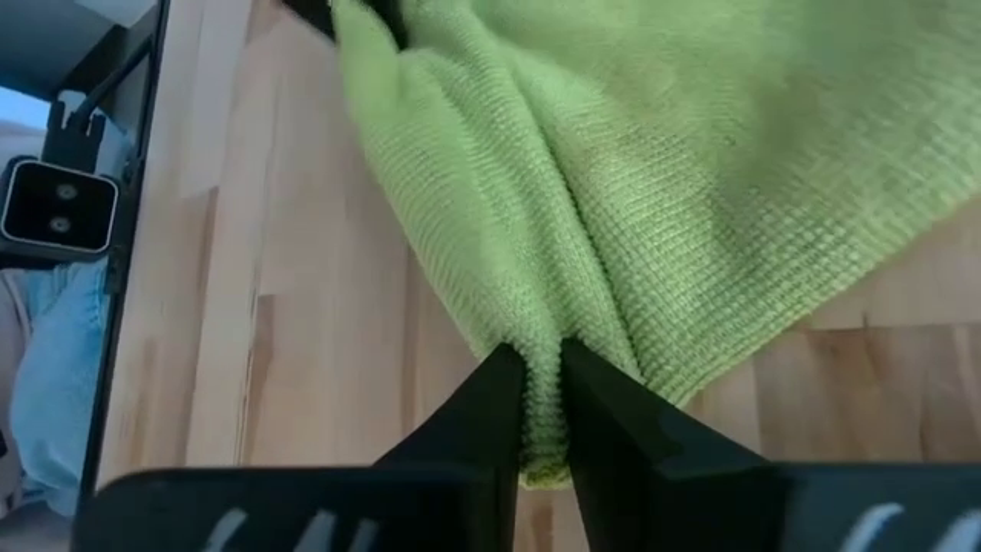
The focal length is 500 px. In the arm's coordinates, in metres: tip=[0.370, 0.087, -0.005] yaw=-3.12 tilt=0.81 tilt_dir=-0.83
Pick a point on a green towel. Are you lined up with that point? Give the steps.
Green towel: pixel (659, 163)
Where the gripper would land, going straight down: (545, 363)
Error right in the picture ≈ 0.025 m
Error up in the picture ≈ 0.045 m
Picture right, in the arm's axes = (cos(yaw), sin(yaw)) = (cos(-3.12), sin(-3.12)) = (-1.000, -0.022)
Picture up, in the arm's axes = (-sin(yaw), cos(yaw)) = (0.022, -1.000)
Move = error right × picture right + error up × picture up = 0.025 × (-1.000, -0.022) + 0.045 × (0.022, -1.000) = (-0.024, -0.046) m
Target = tip + move = (0.370, 0.087) + (-0.024, -0.046) = (0.346, 0.041) m
Distance to move = √((-0.024)² + (-0.046)²) = 0.052 m
Lined up (within 0.02 m)? 0.052 ≥ 0.02, so no
